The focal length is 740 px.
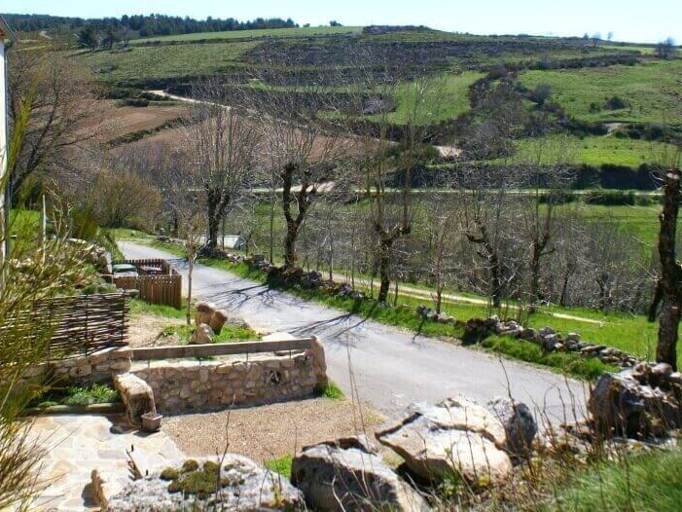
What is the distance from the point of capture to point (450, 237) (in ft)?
88.8

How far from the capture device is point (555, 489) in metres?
3.30

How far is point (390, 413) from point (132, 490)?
684 centimetres

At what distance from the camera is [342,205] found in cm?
3199

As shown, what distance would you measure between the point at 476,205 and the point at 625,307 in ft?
80.9

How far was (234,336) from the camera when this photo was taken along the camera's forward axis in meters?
14.2

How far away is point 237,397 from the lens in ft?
39.1

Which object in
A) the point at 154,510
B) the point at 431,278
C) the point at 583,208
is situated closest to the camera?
the point at 154,510

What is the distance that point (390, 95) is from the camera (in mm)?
21305

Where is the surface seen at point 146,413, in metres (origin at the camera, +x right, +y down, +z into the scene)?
(-2.64, 2.13, 10.15)

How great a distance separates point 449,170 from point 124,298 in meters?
23.6

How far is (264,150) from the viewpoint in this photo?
97.8ft

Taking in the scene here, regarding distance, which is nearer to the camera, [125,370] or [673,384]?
[673,384]

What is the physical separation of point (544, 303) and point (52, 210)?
29135 mm

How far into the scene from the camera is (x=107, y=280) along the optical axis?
61.0 ft

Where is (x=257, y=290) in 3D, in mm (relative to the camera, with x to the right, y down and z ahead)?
(-2519, 1041, 22474)

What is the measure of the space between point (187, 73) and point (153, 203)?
4252 cm

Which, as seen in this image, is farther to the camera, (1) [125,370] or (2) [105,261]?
(2) [105,261]

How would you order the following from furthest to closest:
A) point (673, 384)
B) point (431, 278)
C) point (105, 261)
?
1. point (431, 278)
2. point (105, 261)
3. point (673, 384)

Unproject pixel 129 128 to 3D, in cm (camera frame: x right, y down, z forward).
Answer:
(-1496, -908, 5301)

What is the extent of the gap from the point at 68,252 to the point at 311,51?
73855mm

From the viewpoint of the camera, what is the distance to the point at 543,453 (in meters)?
4.46

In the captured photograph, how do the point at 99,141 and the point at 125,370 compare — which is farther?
the point at 99,141
